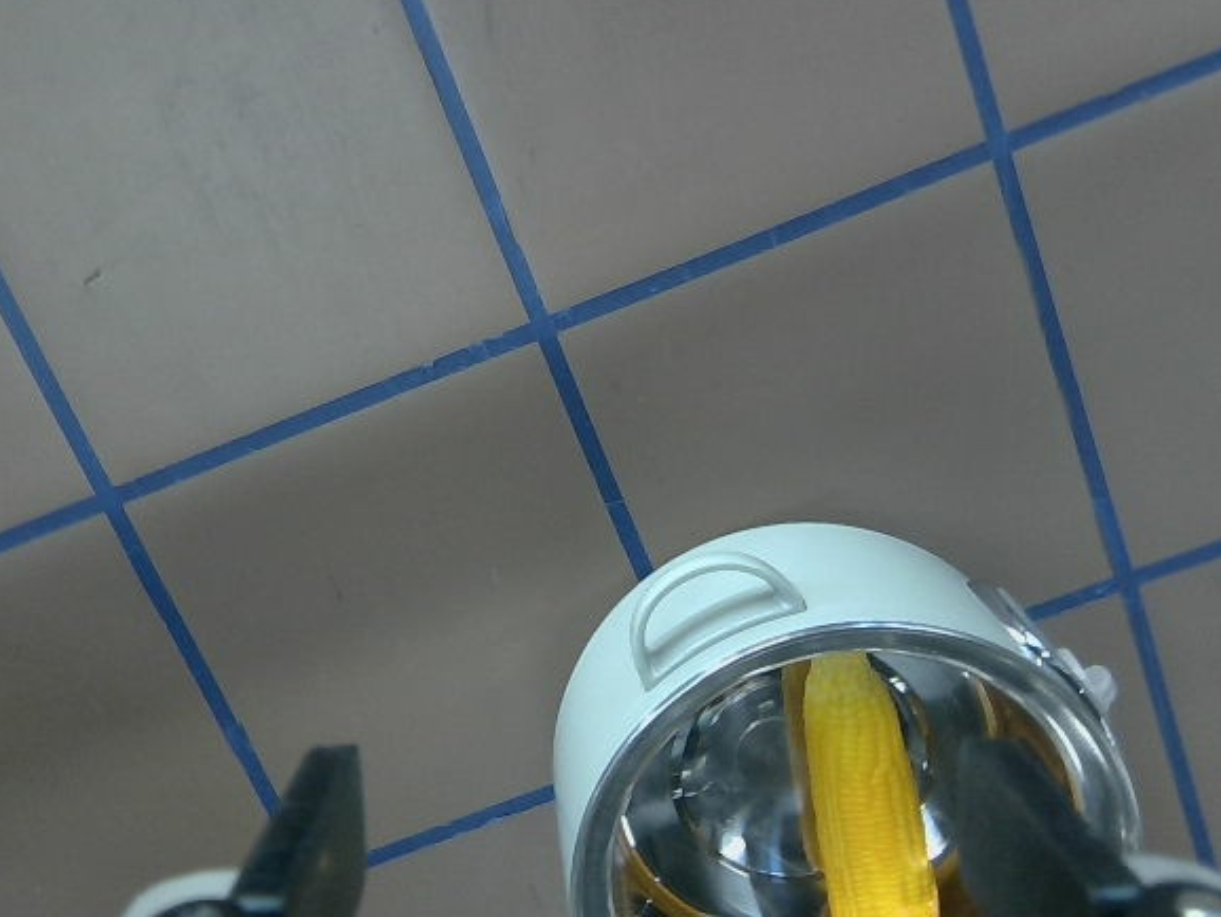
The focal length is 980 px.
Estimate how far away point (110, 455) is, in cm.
49.1
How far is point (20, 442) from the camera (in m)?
0.488
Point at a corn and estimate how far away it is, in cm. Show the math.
Location: (869, 820)
Endpoints: (812, 799), (914, 778)
Span in the image = √((914 - 812)² + (799 - 778)²) = 104 px
Real span ≈ 4.7 cm
Depth = focal length × real span / span in the image = 980 × 4.7 / 104 = 44.3 cm
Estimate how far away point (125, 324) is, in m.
0.478
